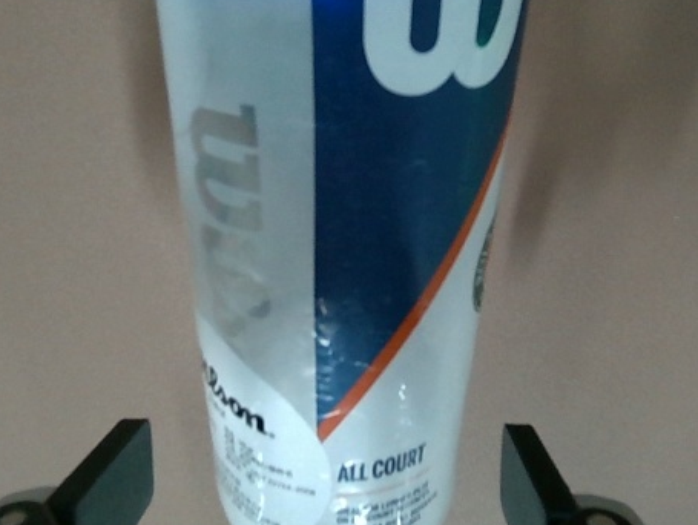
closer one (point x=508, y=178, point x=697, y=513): point x=508, y=178
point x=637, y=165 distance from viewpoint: 17.4 centimeters
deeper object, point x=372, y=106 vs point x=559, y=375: point x=559, y=375
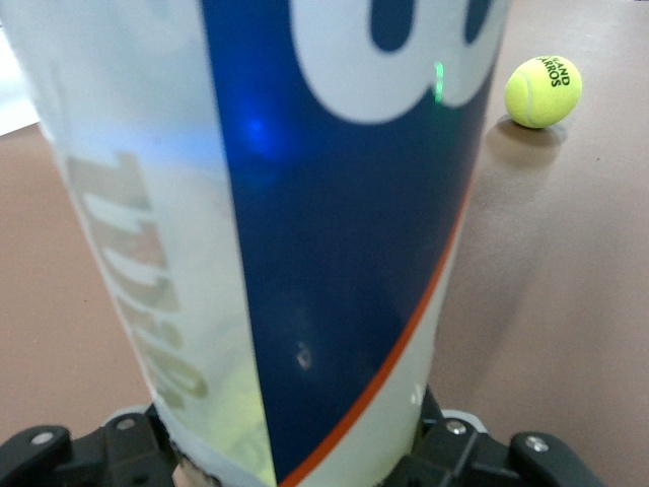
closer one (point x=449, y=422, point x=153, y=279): point x=153, y=279
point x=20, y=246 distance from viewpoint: 27.3 centimeters
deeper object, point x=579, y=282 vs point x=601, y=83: point x=601, y=83
